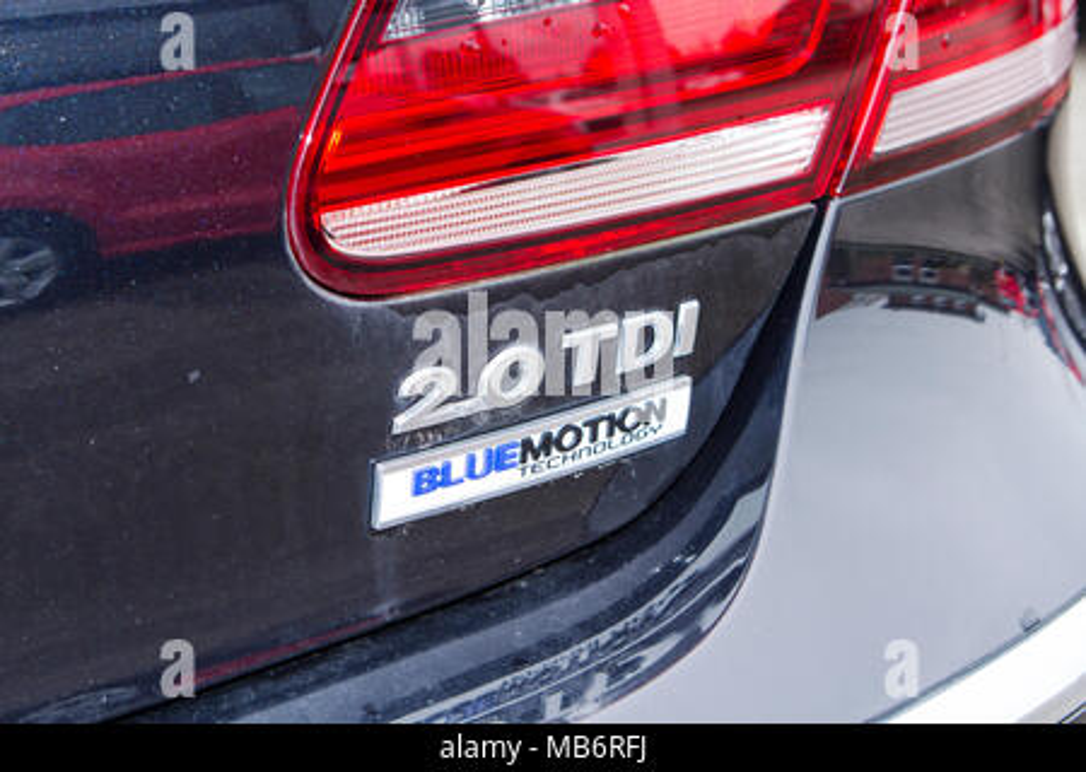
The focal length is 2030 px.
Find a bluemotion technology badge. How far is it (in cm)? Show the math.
Position in the image: (529, 454)
Opposite edges: (372, 503), (689, 404)
Apparent size = √((689 − 372)² + (503 − 404)²) = 332 px
Real size ≈ 11.2 cm
Distance from the camera = focal length × real size ÷ apparent size = 2030 × 11.2 ÷ 332 = 68.5 cm
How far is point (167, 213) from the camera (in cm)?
60.6
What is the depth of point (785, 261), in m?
0.71
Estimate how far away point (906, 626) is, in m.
0.70
